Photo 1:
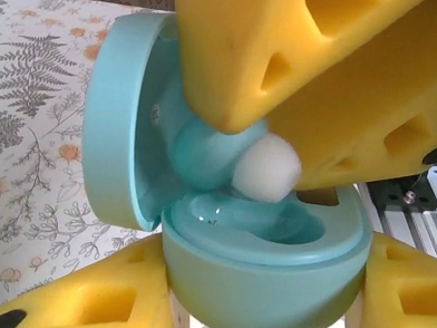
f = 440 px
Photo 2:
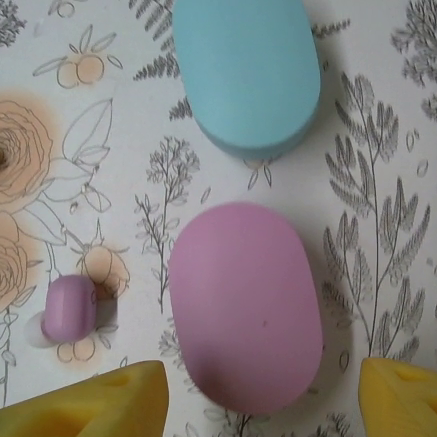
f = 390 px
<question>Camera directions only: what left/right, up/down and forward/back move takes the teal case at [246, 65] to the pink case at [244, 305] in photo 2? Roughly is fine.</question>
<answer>left: 0 inches; down: 3 inches; back: 0 inches</answer>
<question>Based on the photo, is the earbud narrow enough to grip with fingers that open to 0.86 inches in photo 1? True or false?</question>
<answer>true</answer>
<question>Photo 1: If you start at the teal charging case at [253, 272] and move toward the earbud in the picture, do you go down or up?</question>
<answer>up</answer>
